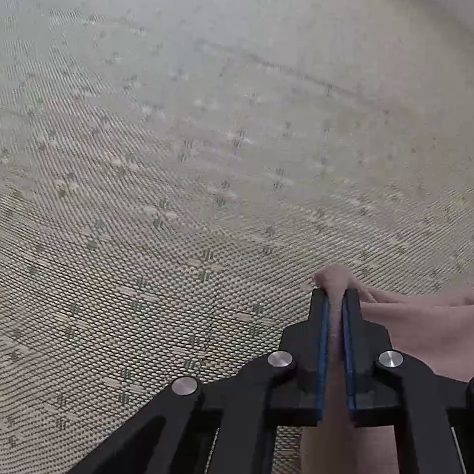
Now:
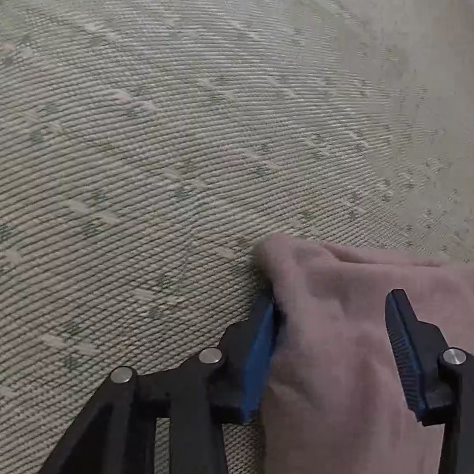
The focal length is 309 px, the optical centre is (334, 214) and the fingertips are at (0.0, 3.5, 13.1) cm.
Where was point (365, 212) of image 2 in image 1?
[378, 267]
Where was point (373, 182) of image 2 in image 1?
[383, 239]
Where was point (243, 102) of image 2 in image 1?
[246, 198]
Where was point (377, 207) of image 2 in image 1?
[392, 260]
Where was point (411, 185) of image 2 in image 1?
[429, 233]
